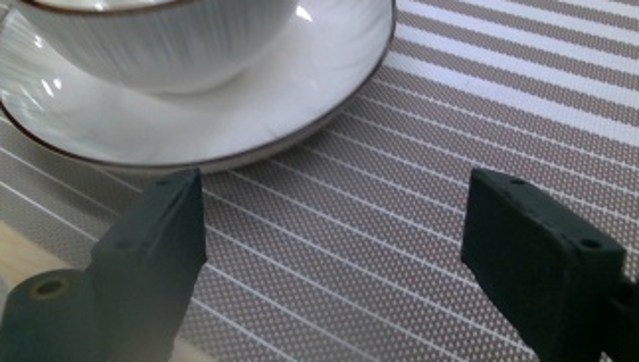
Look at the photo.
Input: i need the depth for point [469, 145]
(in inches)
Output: The estimated depth of point [469, 145] from the camera is 7.3 in.
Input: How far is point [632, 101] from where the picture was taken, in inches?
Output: Point [632, 101] appears at a camera distance of 7.8 in.
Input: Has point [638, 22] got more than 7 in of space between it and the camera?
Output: Yes
